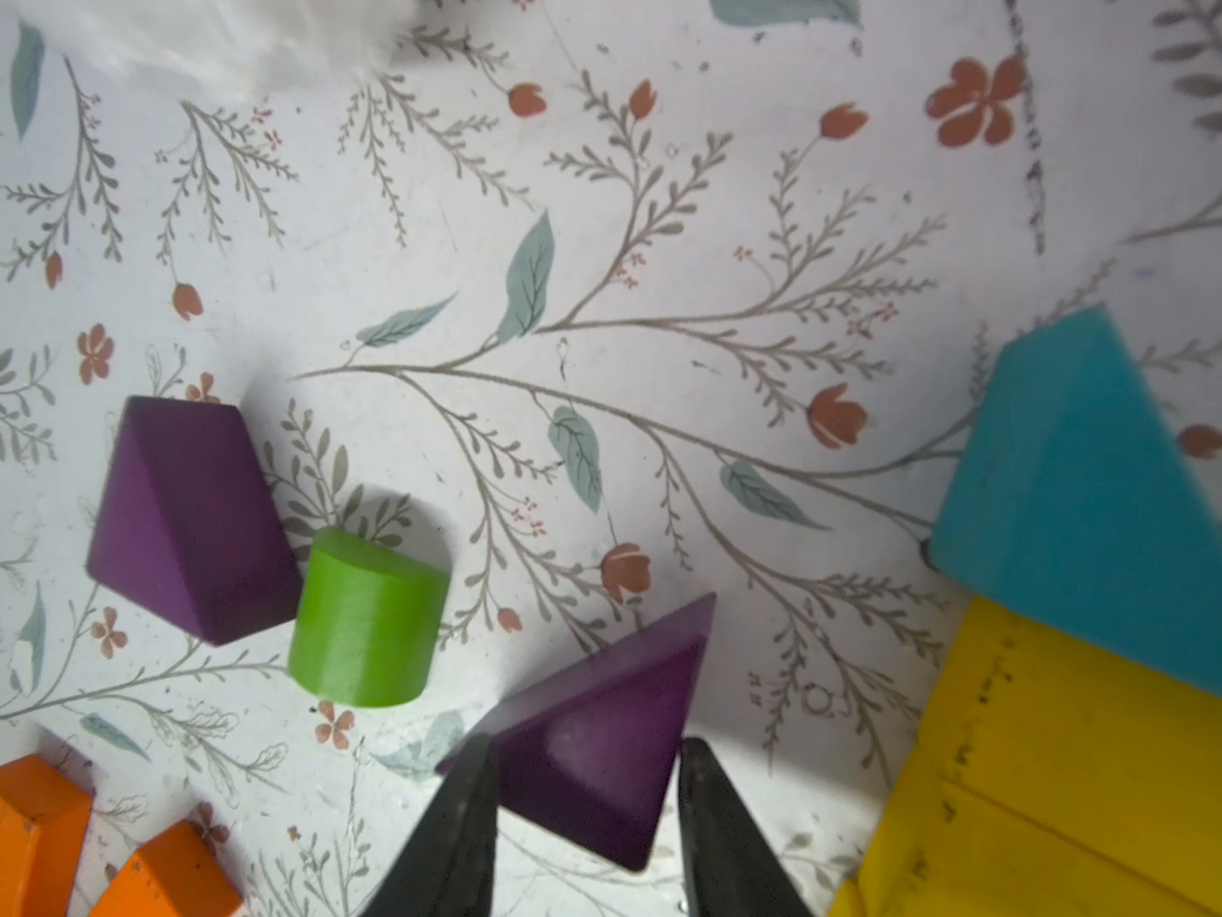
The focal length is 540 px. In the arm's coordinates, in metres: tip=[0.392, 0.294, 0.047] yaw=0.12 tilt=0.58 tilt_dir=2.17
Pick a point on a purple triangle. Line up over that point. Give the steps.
Purple triangle: at (601, 742)
Going straight down, the gripper lands at: (594, 766)
Offset right in the picture ≈ 0.000 m
Offset up in the picture ≈ 0.003 m
Picture right, in the arm's axes = (cos(yaw), sin(yaw)) = (cos(0.12), sin(0.12)) = (0.993, 0.120)
Picture up, in the arm's axes = (-sin(yaw), cos(yaw)) = (-0.120, 0.993)
Move = offset right × picture right + offset up × picture up = 0.000 × (0.993, 0.120) + 0.003 × (-0.120, 0.993) = (0.000, 0.003) m
Goal = tip + move = (0.392, 0.294) + (0.000, 0.003) = (0.392, 0.297) m
Length of the move = √(0.000² + 0.003²) = 0.003 m
Lined up before the move (within 0.02 m)? 0.003 < 0.02, so yes
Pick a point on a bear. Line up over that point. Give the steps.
Bear: at (223, 26)
Going straight down, the gripper lands at: (594, 766)
Offset right in the picture ≈ -0.056 m
Offset up in the picture ≈ 0.117 m
Picture right, in the arm's axes = (cos(yaw), sin(yaw)) = (cos(0.12), sin(0.12)) = (0.993, 0.120)
Picture up, in the arm's axes = (-sin(yaw), cos(yaw)) = (-0.120, 0.993)
Move = offset right × picture right + offset up × picture up = -0.056 × (0.993, 0.120) + 0.117 × (-0.120, 0.993) = (-0.070, 0.109) m
Goal = tip + move = (0.392, 0.294) + (-0.070, 0.109) = (0.322, 0.403) m
Length of the move = √((-0.070)² + 0.109²) = 0.130 m
Lined up before the move (within 0.02 m)? 0.130 ≥ 0.02, so no
